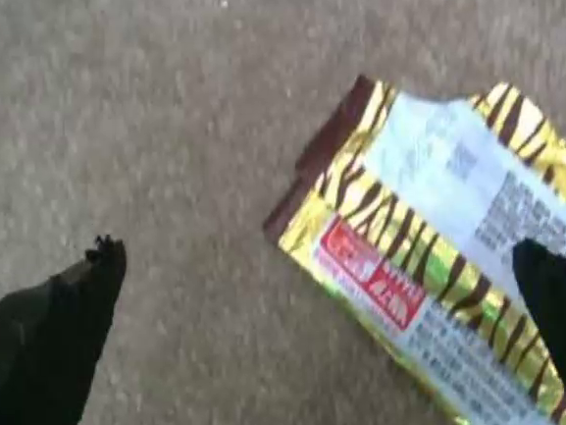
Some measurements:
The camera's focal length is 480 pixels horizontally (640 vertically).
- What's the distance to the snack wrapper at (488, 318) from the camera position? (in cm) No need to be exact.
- 13 centimetres
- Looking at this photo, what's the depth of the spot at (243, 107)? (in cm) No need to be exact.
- 17 centimetres
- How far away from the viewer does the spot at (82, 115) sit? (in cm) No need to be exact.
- 16 centimetres
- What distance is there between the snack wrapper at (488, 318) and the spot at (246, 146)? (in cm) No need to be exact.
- 8 centimetres
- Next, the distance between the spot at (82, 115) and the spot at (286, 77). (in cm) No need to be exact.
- 7 centimetres
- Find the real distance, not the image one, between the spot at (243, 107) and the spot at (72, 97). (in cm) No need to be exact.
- 6 centimetres
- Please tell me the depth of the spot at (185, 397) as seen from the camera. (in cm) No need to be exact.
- 14 centimetres
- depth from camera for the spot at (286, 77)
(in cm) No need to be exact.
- 17 centimetres
